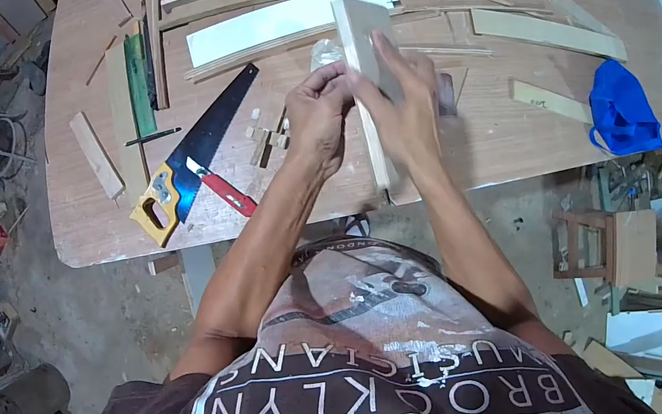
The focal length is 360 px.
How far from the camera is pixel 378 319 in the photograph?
0.986 feet

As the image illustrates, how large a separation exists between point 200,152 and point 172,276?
1016mm

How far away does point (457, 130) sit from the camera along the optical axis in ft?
2.371

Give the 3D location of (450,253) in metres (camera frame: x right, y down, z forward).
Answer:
(0.129, 0.051, 0.371)

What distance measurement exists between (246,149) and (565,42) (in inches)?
33.70

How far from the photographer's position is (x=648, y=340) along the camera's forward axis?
1.320 metres

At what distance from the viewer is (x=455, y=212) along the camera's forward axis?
1.141 ft

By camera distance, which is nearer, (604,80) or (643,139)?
(643,139)

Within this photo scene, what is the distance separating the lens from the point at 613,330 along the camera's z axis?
151.2 centimetres

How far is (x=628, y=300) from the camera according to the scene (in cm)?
145.2

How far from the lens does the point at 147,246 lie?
2.279ft

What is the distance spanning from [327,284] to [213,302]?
12.7 cm

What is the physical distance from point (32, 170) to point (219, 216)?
152.2cm

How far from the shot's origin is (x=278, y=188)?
1.207 ft

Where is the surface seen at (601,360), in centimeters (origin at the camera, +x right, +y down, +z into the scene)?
(153.6, 90.4, 147.5)

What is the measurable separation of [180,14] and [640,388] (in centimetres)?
256.7

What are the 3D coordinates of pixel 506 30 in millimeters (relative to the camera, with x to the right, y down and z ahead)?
(430, -441, 729)

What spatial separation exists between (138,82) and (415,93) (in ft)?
2.135

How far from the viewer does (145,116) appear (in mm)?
690
